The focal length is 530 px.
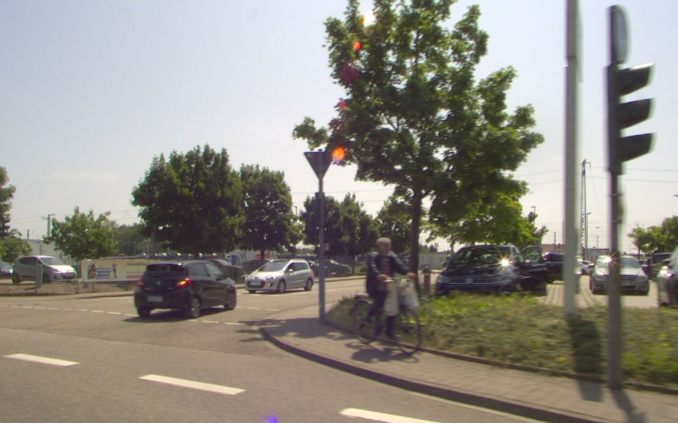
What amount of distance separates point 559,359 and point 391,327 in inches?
93.0

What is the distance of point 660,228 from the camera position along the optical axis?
58.5 meters

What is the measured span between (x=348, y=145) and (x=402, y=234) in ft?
176

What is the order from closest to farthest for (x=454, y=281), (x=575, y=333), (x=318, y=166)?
(x=575, y=333)
(x=454, y=281)
(x=318, y=166)

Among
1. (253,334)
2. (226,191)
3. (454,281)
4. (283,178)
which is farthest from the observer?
(283,178)

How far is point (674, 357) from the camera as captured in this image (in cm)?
615

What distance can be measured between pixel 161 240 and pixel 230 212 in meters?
4.68

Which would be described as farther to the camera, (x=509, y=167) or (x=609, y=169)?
(x=509, y=167)

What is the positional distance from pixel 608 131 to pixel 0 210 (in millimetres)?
26416

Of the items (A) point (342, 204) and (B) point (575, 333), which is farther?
(A) point (342, 204)

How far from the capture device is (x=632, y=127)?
604cm

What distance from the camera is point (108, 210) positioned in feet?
156

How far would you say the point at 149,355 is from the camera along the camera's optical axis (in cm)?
798

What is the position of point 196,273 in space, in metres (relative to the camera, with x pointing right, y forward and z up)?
(-3.86, 14.08, -1.62)

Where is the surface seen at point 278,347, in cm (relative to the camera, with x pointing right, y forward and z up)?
(-104, 897, -224)

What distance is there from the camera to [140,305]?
12945mm

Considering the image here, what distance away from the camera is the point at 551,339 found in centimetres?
726

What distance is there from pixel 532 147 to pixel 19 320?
1420cm

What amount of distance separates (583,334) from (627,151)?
2676mm

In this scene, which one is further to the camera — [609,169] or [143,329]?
[143,329]

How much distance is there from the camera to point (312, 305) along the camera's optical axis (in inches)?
706

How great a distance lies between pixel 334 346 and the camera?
8455mm

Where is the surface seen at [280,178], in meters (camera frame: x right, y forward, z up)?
(-4.64, 41.74, 2.41)
